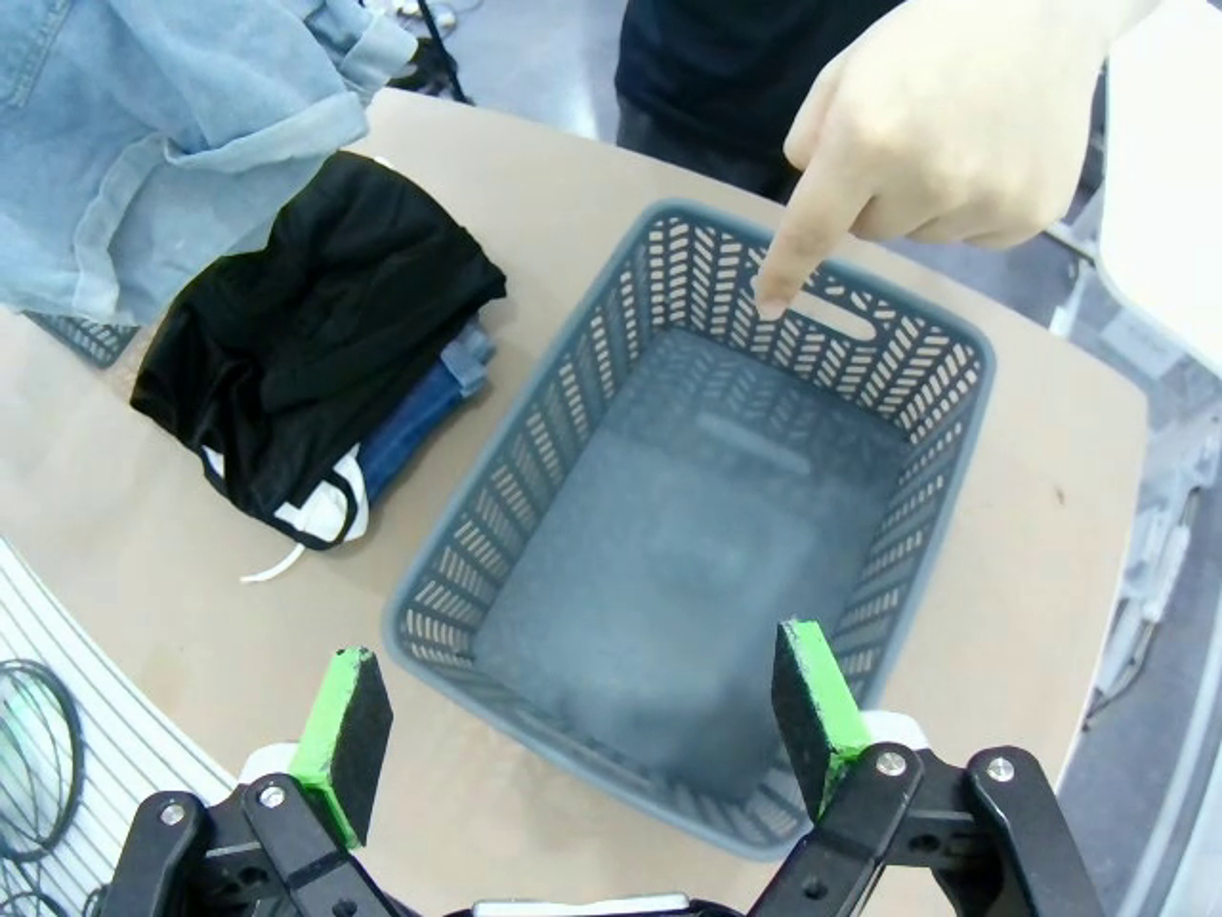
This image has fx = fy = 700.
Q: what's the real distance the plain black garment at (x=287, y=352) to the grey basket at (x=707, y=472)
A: 0.297 metres
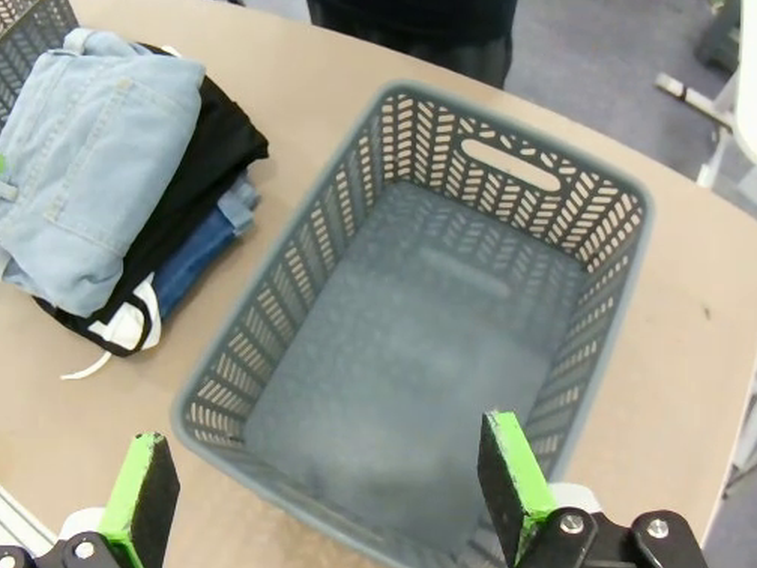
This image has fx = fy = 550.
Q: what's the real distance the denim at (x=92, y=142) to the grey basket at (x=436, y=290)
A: 0.310 metres
